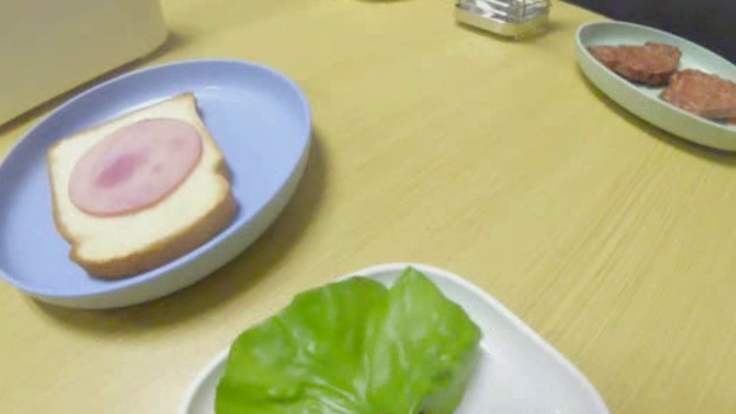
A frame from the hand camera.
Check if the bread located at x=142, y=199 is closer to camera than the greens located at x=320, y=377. no
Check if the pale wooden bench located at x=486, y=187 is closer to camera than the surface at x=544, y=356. no
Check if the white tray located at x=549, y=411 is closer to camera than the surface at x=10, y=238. yes
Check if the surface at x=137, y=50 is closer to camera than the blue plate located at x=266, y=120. no
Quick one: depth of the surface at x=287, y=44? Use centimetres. approximately 41.6 centimetres
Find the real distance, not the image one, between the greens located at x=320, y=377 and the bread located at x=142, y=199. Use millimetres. approximately 147 millimetres
